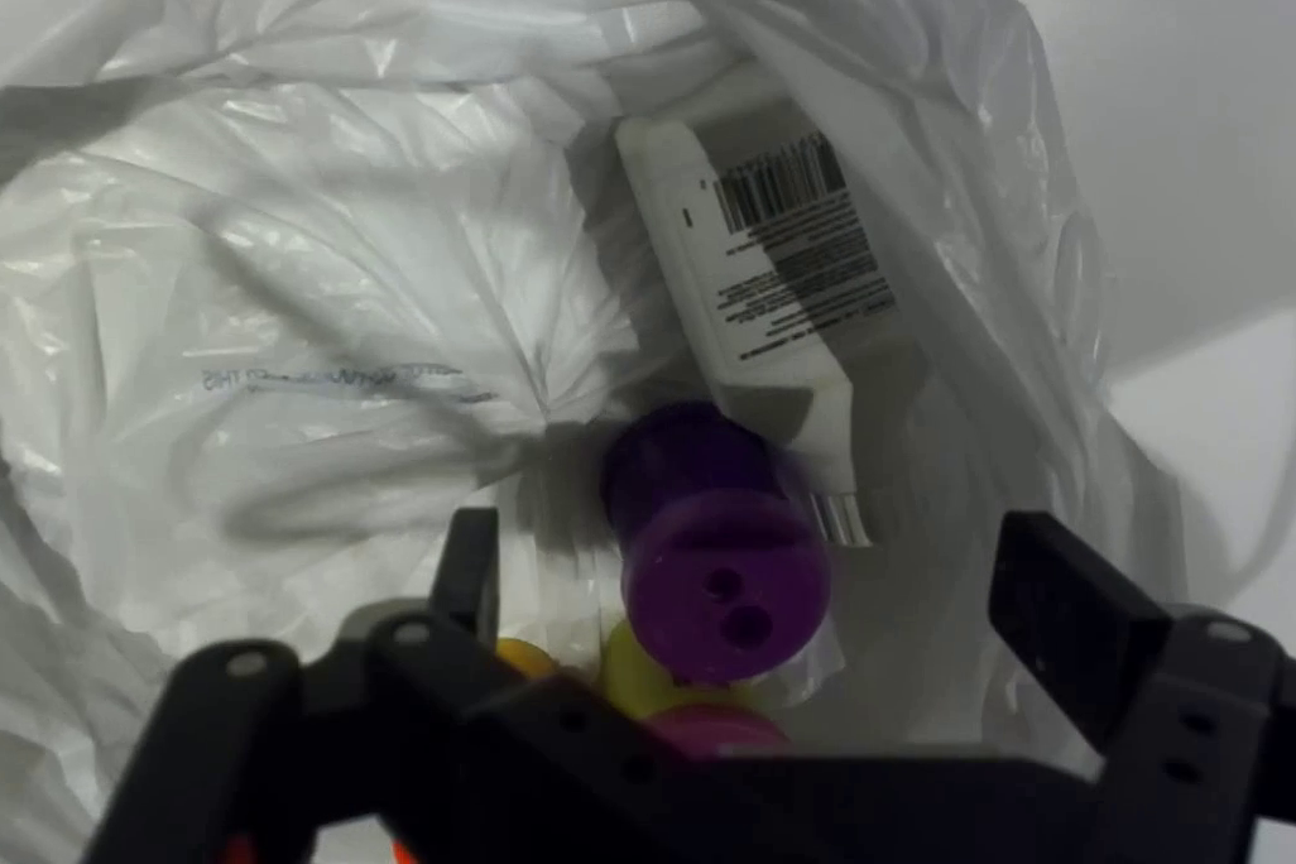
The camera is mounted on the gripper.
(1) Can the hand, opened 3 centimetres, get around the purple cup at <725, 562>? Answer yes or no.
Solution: no
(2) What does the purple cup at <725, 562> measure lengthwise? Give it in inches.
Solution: about 2.7 inches
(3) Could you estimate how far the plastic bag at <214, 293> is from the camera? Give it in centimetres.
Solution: about 21.5 centimetres
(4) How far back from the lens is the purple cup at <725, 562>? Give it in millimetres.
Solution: about 203 millimetres
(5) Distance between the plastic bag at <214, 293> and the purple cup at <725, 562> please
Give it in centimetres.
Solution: about 13.2 centimetres
